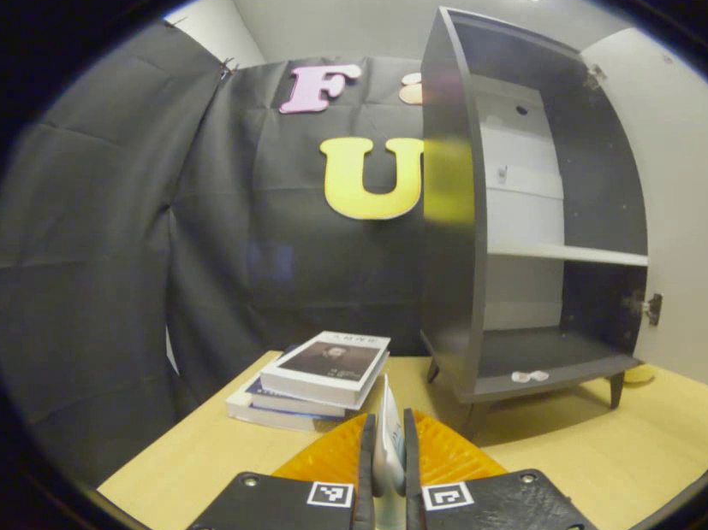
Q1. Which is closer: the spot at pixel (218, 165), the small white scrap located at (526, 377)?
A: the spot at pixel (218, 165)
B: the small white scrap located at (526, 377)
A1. B

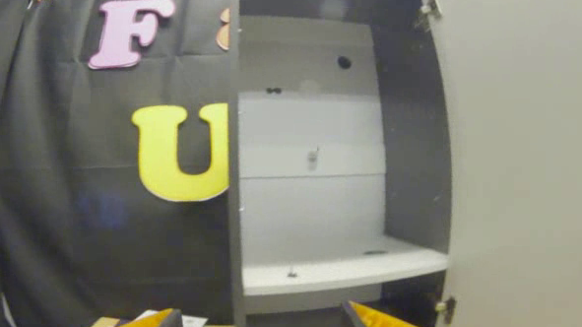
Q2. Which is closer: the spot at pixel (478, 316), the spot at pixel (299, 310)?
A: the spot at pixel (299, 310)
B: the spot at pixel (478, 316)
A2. B

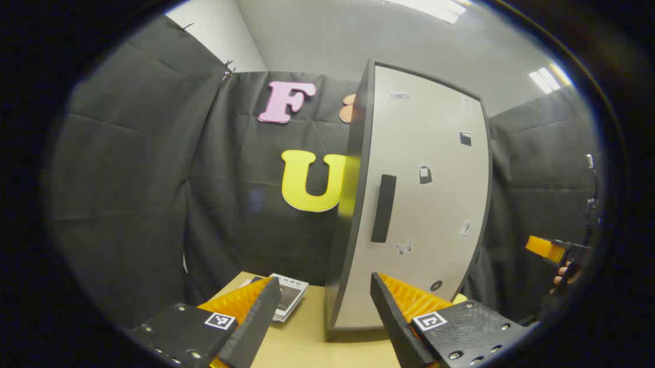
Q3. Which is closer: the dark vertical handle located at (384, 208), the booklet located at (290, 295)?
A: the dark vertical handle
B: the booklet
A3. A

